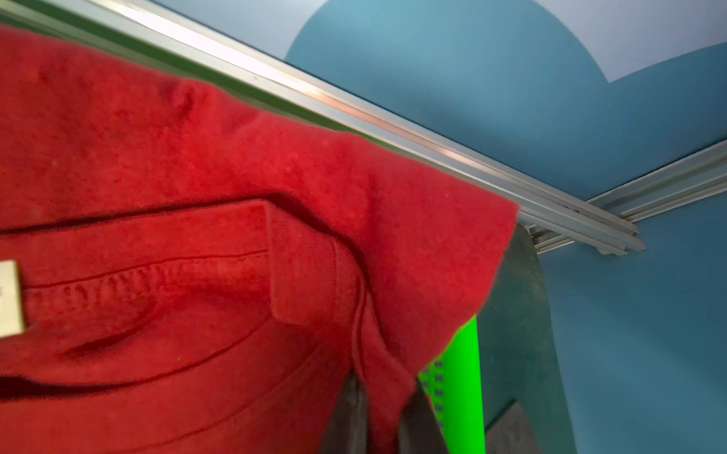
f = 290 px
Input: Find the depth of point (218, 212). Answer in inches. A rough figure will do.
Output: around 4 in
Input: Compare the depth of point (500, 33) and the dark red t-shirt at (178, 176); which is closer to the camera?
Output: the dark red t-shirt at (178, 176)
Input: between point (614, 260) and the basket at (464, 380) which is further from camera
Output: point (614, 260)
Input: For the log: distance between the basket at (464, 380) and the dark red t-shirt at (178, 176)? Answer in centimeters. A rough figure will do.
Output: around 18 cm
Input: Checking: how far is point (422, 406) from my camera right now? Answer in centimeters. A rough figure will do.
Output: around 8 cm
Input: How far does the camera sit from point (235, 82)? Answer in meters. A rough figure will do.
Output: around 0.23 m
